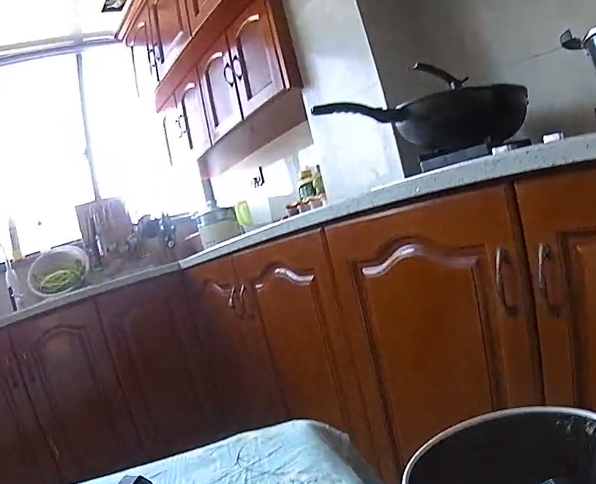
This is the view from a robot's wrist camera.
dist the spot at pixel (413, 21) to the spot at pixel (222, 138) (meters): 0.932
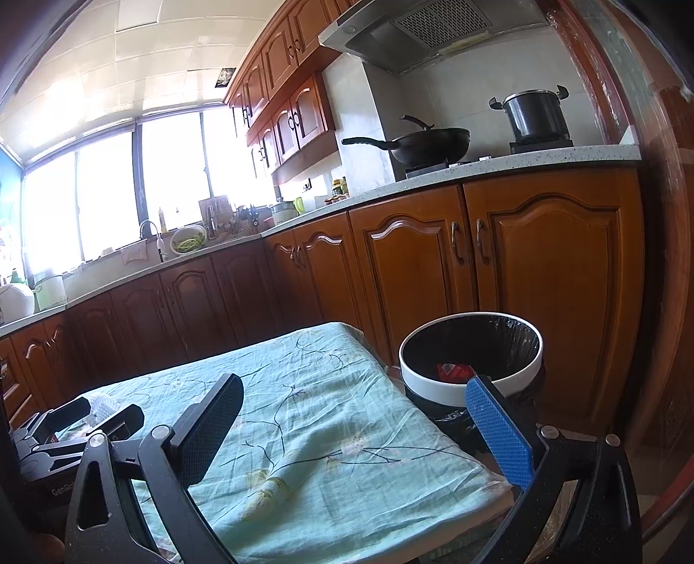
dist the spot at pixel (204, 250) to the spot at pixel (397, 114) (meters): 1.298
